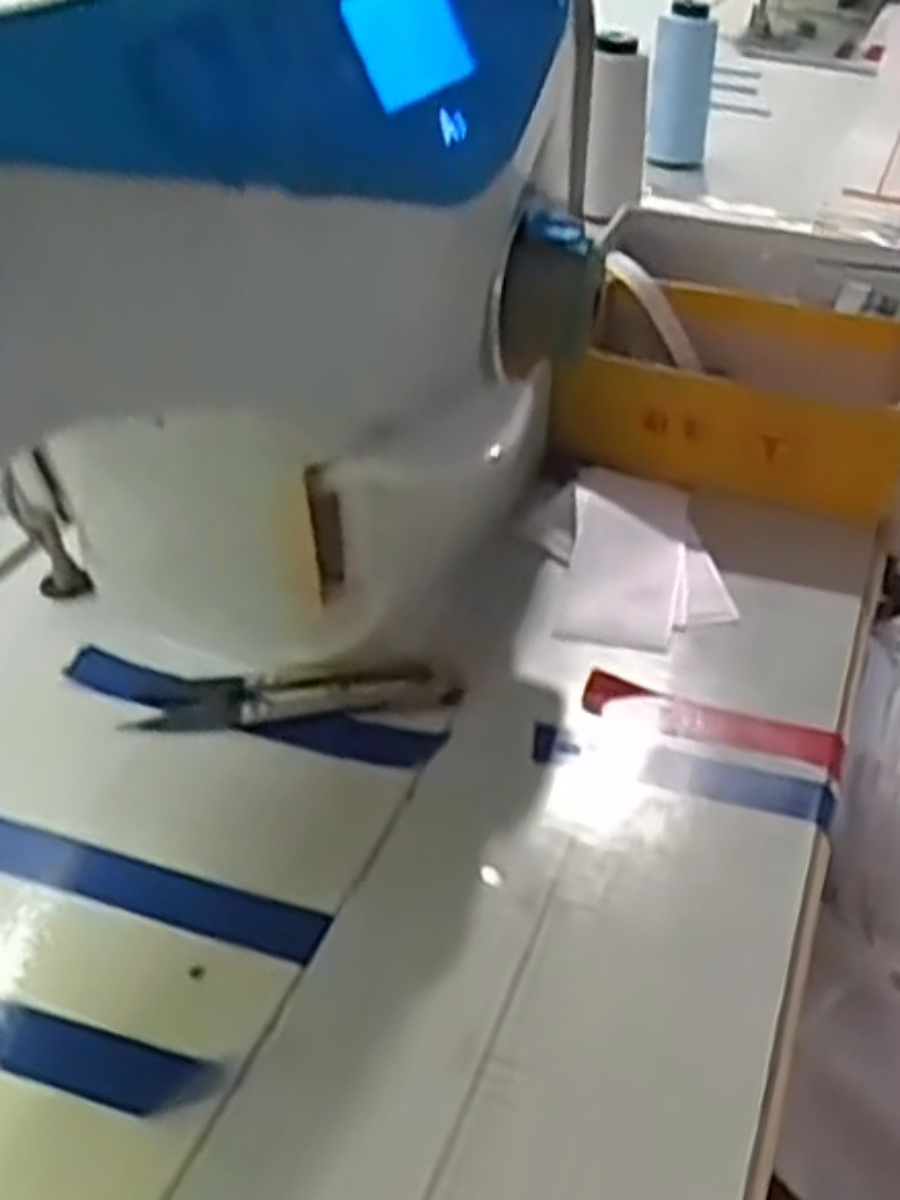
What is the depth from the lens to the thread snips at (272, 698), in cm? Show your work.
Opposite edges: (123, 724), (464, 694)
True span across the view ~ 10.9 cm
Span in pixels = sqrt((464 - 123)**2 + (724 - 694)**2) = 342 px
Focal length ~ 1230 px
Depth = focal length * true span / span in pixels = 1230 * 10.9 / 342 = 39.2 cm
